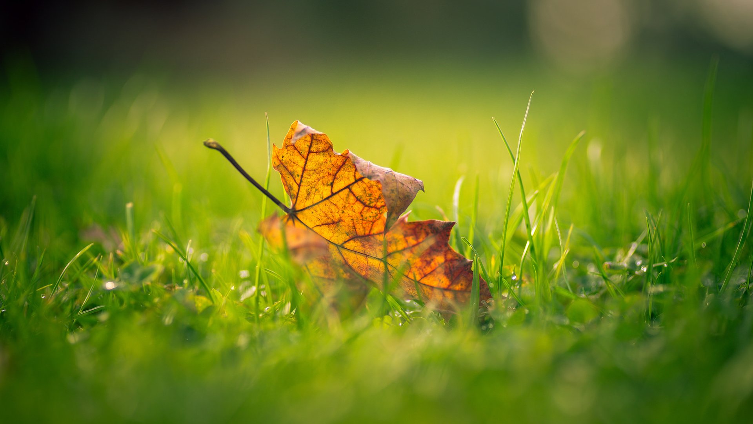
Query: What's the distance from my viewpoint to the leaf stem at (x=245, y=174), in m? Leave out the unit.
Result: 0.188
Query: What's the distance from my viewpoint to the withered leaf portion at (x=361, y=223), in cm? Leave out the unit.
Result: 18.4
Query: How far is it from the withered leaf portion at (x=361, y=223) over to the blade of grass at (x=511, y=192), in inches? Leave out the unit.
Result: 2.2
